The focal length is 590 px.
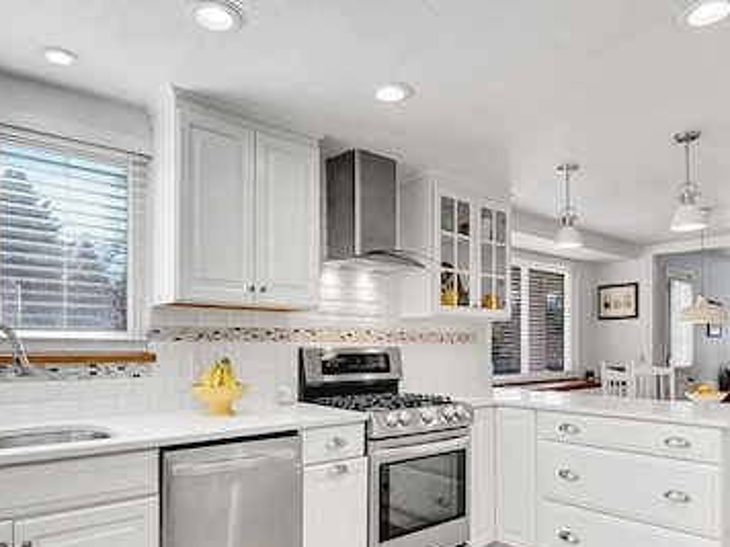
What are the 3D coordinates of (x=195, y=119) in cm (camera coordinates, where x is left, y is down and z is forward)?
(74, -66, 273)

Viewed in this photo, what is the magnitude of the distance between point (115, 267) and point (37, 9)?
3.66 ft

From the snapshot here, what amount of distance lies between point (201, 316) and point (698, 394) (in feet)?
12.1

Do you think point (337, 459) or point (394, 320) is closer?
point (337, 459)

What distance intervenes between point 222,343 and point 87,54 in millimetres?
1369

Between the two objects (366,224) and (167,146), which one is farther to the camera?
(366,224)

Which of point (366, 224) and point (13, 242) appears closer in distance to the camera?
point (13, 242)

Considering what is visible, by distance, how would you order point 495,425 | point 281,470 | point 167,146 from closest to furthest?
point 281,470, point 167,146, point 495,425

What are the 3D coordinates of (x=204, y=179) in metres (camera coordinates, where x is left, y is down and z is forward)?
(0.72, -0.40, 2.73)

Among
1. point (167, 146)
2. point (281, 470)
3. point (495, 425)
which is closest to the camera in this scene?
point (281, 470)

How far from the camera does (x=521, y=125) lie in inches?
121

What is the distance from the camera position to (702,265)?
289 inches

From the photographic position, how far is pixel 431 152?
3.49 m

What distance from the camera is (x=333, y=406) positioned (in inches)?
115

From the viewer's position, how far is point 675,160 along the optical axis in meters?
3.61

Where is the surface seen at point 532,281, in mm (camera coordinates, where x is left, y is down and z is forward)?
(-1686, 115, 5989)

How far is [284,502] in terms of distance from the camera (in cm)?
229

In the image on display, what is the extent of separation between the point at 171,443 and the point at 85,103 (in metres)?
1.60

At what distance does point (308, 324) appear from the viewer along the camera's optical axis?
336 cm

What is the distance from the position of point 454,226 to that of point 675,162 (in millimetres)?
1361

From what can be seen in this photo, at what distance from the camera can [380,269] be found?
3.65 m

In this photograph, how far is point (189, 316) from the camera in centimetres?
292

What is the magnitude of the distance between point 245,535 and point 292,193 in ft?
5.35
